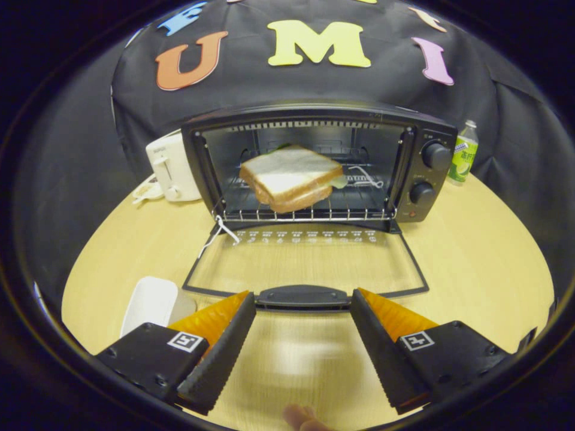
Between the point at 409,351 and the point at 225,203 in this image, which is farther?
the point at 225,203

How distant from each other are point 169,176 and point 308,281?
334 millimetres

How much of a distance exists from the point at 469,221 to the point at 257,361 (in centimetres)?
42.9

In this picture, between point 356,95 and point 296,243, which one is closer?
point 296,243

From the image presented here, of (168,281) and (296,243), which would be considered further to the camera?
(296,243)

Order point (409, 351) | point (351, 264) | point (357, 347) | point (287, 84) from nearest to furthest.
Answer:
point (409, 351)
point (357, 347)
point (351, 264)
point (287, 84)

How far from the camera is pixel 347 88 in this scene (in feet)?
1.606

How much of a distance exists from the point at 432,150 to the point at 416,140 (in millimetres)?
23

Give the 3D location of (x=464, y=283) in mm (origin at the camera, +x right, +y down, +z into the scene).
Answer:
(232, 102, 163)

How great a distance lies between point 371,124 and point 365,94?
1.681 ft

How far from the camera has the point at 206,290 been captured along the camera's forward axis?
0.632ft

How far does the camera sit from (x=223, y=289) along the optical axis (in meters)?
0.207

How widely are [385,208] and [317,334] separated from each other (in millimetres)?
201

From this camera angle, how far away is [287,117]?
0.566 feet

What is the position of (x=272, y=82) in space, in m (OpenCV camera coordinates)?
(-0.062, -0.498, 0.495)

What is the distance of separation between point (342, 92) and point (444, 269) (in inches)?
24.74

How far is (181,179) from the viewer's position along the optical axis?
0.338 m

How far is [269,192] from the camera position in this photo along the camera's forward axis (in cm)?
22.1

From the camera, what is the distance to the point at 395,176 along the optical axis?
0.210 m

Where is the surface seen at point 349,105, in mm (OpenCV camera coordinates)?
(61, -132, 165)

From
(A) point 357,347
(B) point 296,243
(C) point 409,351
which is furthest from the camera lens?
(B) point 296,243

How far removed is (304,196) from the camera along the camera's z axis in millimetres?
226

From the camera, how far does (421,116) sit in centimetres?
16.0
